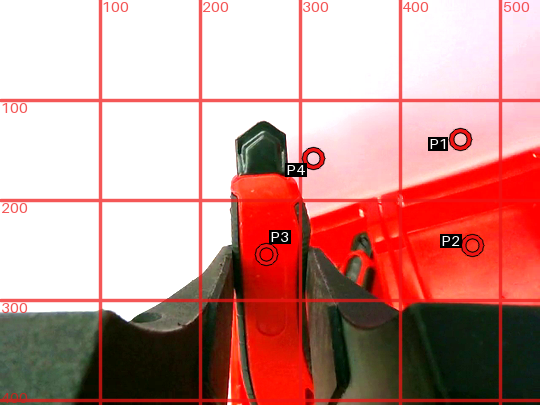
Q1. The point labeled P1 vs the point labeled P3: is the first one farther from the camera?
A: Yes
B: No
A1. A

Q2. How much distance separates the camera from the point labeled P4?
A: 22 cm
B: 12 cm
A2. A

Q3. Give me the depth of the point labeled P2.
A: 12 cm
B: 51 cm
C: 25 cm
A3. C

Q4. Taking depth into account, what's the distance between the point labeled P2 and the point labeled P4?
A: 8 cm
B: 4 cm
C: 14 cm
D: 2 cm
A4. C

